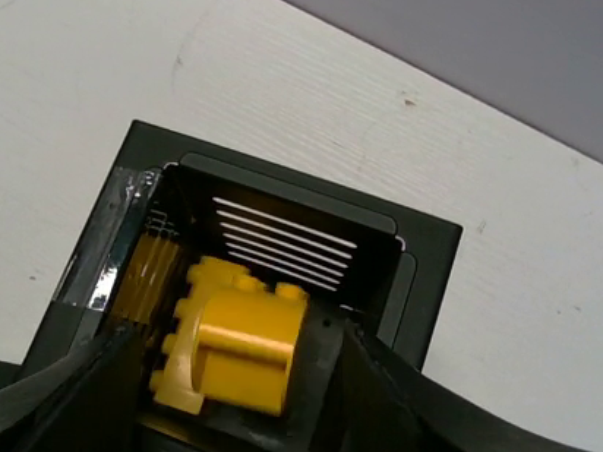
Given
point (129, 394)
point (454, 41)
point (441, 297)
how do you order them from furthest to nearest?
1. point (454, 41)
2. point (441, 297)
3. point (129, 394)

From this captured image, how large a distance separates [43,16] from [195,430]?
28.7 cm

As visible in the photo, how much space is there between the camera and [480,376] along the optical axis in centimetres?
28.7

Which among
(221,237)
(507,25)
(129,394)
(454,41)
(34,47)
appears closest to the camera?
(129,394)

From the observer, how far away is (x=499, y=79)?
31.8 cm

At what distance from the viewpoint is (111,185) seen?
0.564 ft

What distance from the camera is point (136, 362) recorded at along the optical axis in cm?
14.8

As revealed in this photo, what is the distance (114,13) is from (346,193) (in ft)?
0.79

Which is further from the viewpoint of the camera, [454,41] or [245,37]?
[245,37]

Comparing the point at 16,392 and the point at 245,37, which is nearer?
the point at 16,392

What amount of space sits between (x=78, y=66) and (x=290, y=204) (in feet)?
0.71

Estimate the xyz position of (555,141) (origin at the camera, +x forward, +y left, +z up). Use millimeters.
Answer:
(332, -141, 47)

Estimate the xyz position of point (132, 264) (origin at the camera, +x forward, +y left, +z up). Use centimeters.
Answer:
(16.8, 5.1, -1.1)

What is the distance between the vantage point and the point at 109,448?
11.8 centimetres

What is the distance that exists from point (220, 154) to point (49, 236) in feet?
0.54

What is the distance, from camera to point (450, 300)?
0.30 meters

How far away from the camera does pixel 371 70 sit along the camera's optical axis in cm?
34.1

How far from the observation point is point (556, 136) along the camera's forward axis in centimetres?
33.1

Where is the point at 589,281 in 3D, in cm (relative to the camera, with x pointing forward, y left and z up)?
(30.7, -15.0, -3.0)

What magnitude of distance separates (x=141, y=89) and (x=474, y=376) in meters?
0.24

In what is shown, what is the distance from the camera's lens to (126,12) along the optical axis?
345 mm

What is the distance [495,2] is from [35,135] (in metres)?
0.25

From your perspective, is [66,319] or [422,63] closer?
[66,319]
